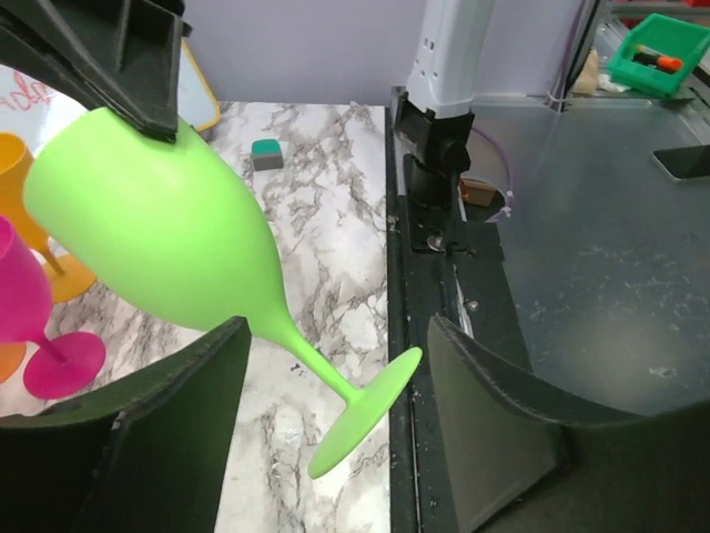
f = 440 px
i need the depth for pixel (203, 445)
(Unit: centimetres) Answer: Around 10.4 centimetres.
How far is pixel (666, 119) from me, looking through this camera (centimetres)? Answer: Around 76.1 centimetres.
So how far away from us is pixel (615, 301) in this picture (centimetres)? Answer: Around 49.9 centimetres.
does pixel (376, 141) sit closer to the lens than pixel (498, 293) does Answer: No.
For this image, determine the depth of pixel (631, 372). (Unit: centimetres) Answer: Around 44.0 centimetres.
How far into the scene is pixel (630, 358), counting from the camera (centimetres)? Answer: Around 45.0 centimetres.
